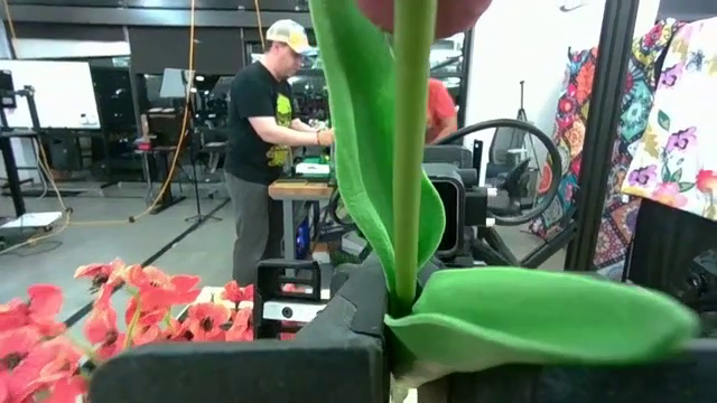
Operator: Pick the farther one: the spot at pixel <407, 221> or the spot at pixel <186, 170>.
Robot: The spot at pixel <186, 170>.
Operator: Find the real distance, not the image one, between the spot at pixel <186, 170> and the spot at pixel <46, 83>.
Robot: About 6.3 ft.
Operator: Of the spot at pixel <660, 30> and the spot at pixel <221, 56>, which sits deeper in the scene?
Robot: The spot at pixel <221, 56>.
